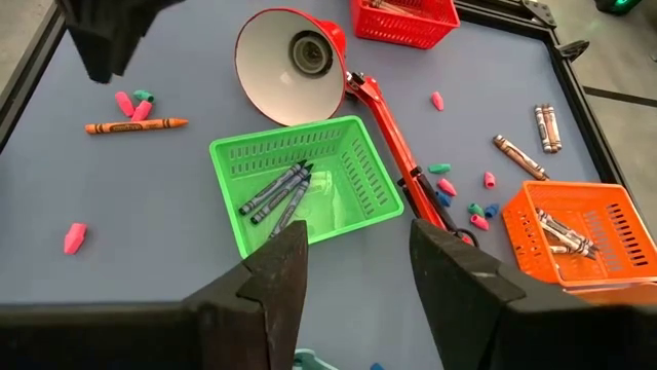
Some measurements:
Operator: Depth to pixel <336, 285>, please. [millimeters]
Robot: Around 320 mm.
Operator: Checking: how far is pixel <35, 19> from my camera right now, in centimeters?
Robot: Around 36.4 cm.
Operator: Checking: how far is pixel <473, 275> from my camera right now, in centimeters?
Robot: Around 6.9 cm.
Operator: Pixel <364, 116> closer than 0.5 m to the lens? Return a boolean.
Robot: True
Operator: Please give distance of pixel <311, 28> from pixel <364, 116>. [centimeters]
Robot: Around 12.3 cm.
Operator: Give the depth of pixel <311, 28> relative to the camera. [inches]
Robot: Around 14.3 in.
